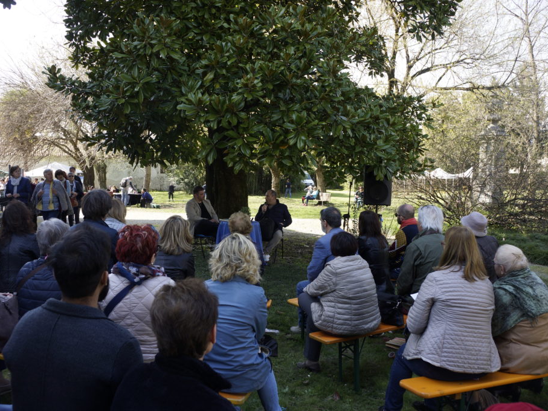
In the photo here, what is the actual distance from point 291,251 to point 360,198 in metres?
3.08

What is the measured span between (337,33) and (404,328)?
611 cm

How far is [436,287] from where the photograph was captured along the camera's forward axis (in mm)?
3418

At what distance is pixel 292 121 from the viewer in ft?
23.9

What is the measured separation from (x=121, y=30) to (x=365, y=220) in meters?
6.18

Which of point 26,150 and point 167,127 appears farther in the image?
point 26,150

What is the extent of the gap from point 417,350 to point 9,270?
3396 mm

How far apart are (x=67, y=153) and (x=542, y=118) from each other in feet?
73.3

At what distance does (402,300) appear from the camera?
4985 mm

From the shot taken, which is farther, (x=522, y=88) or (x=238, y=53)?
(x=522, y=88)

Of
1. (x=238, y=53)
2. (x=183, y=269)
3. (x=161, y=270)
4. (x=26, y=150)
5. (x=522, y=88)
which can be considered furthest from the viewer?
(x=26, y=150)

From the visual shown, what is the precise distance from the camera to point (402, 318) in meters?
4.67

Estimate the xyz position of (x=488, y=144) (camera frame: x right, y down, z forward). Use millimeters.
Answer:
(6072, -1736, 13808)

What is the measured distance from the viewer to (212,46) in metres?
8.08

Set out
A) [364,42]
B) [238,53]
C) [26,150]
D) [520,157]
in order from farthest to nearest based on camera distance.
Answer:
[26,150]
[520,157]
[364,42]
[238,53]

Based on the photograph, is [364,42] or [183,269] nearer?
[183,269]

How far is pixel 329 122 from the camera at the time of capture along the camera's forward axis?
25.1ft

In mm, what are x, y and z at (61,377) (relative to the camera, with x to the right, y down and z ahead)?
(-779, 631, 1772)

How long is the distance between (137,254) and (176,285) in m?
1.15

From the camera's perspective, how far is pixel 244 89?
712 centimetres

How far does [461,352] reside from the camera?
3322mm

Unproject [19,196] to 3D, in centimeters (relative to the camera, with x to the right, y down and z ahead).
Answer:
(-621, -21, 1174)

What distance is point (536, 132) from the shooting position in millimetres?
14311
